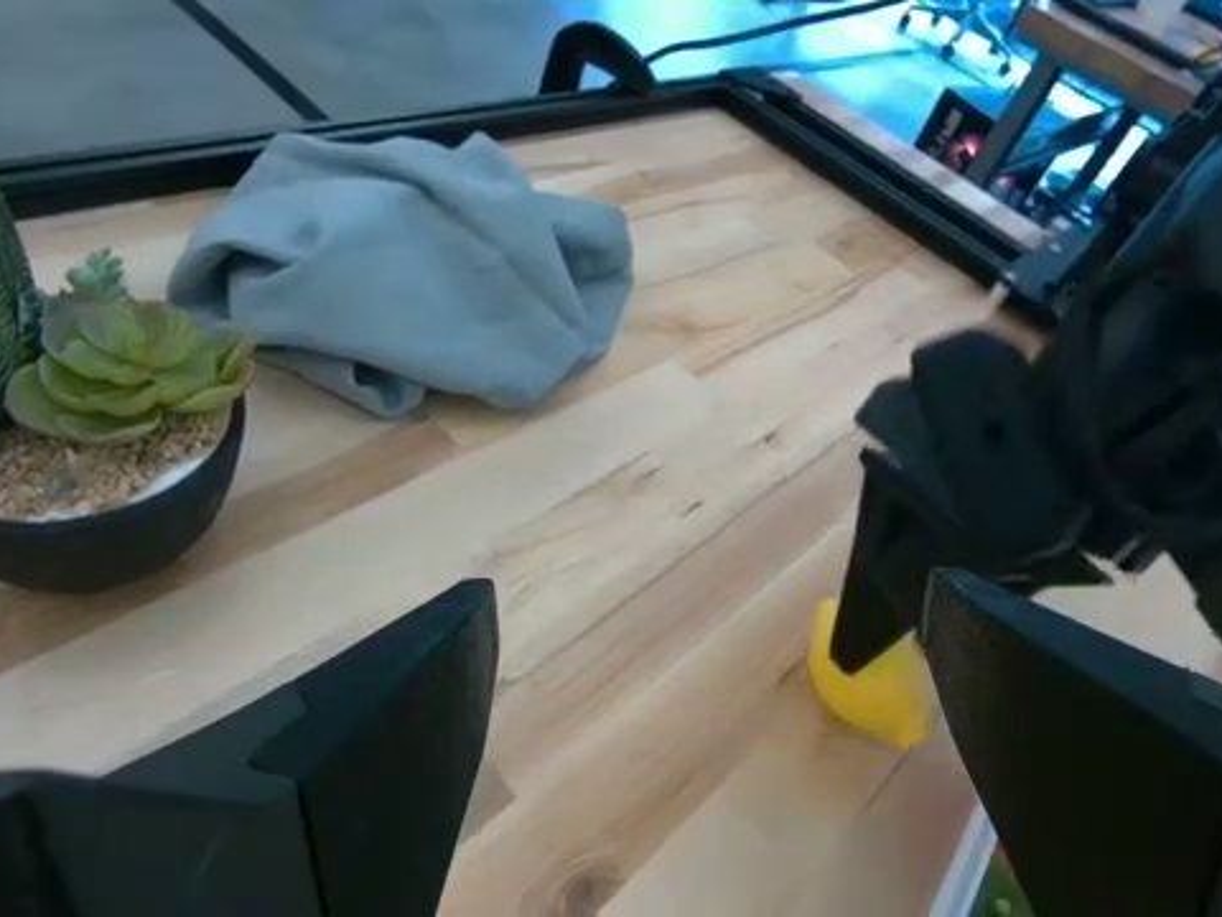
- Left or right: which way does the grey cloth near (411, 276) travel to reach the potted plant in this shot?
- Left
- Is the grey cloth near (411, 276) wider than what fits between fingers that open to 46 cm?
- Nope
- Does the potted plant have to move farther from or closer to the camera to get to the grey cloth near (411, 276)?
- Farther
